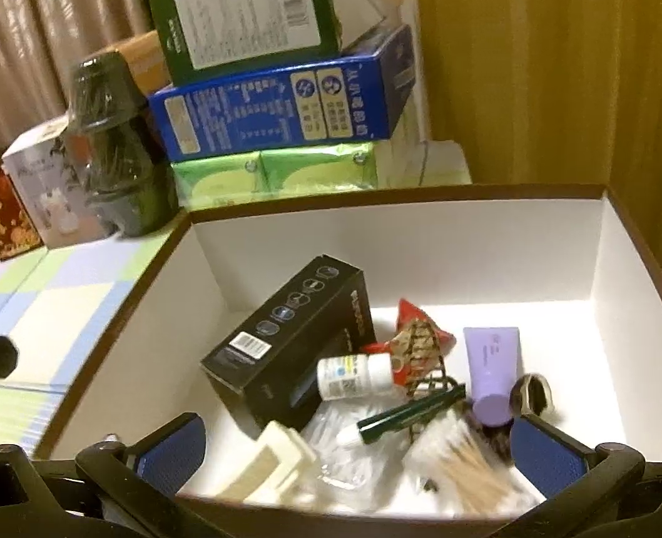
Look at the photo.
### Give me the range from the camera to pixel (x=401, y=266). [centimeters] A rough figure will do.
About 38 cm

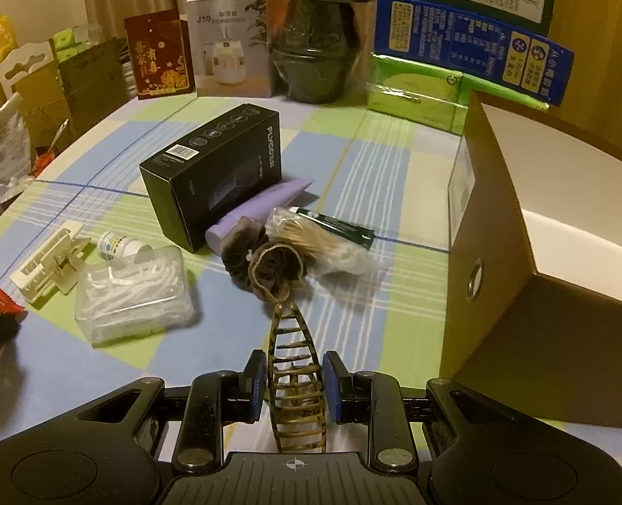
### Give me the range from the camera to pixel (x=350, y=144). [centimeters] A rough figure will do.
About 41 cm

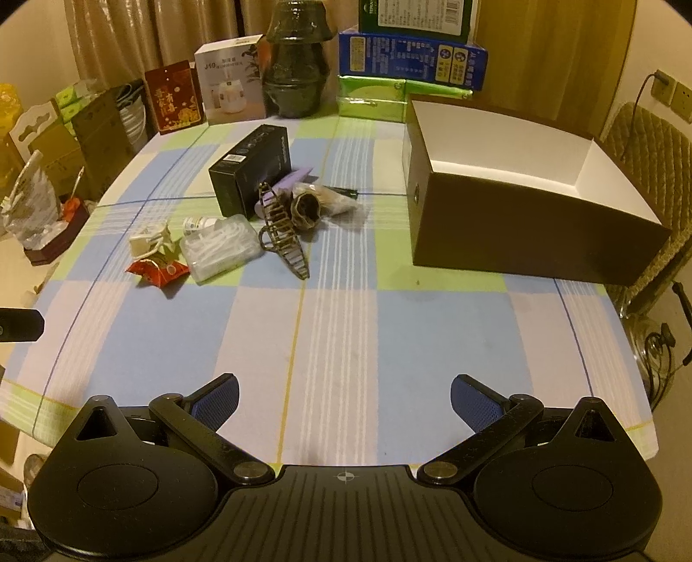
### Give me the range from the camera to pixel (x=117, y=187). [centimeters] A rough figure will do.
About 48 cm

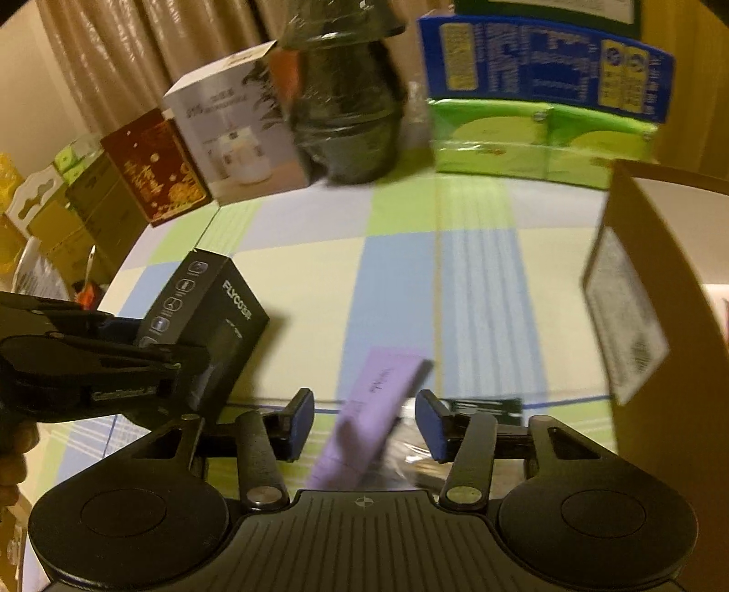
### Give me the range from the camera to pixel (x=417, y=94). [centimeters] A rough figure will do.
About 33 cm

